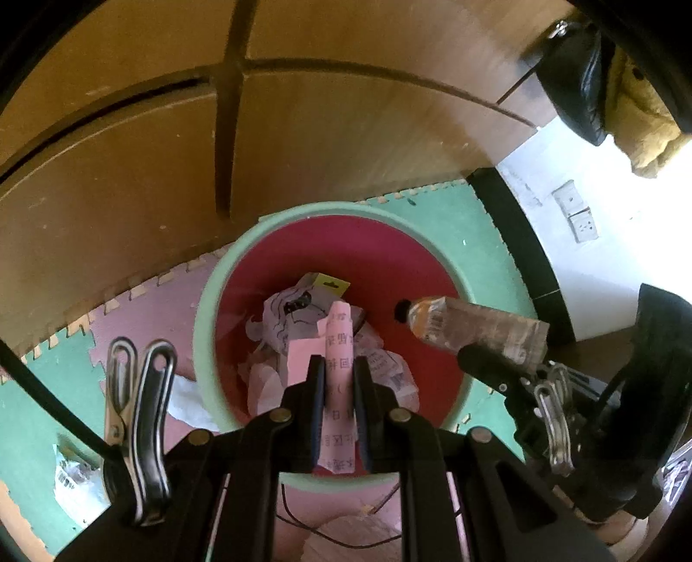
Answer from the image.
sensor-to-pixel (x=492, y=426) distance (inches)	20.8
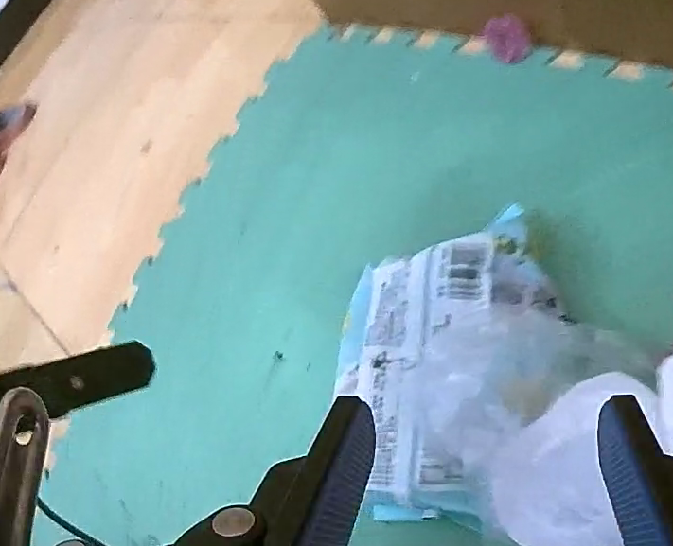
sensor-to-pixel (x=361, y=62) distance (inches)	23.8
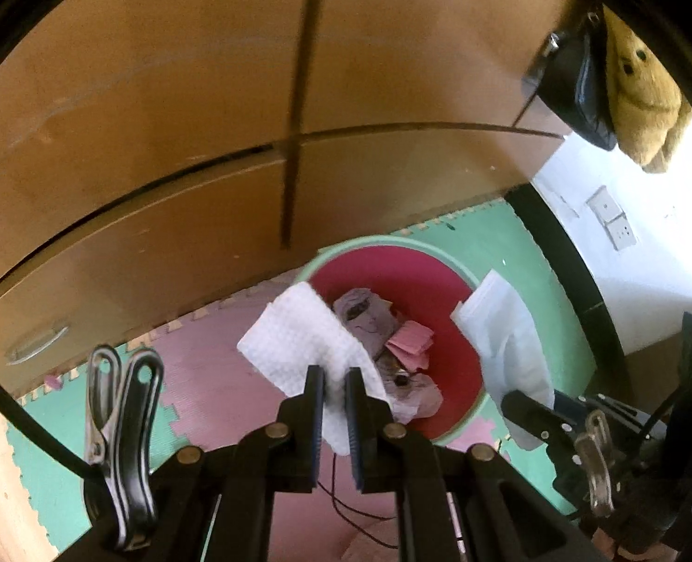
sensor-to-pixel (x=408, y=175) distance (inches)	15.2
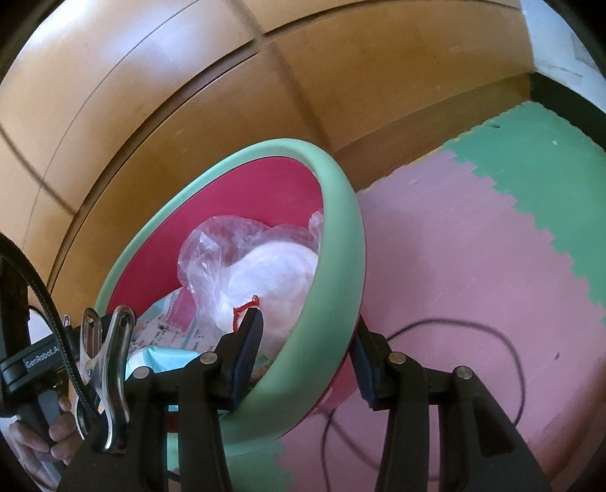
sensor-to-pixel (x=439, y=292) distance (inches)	11.0
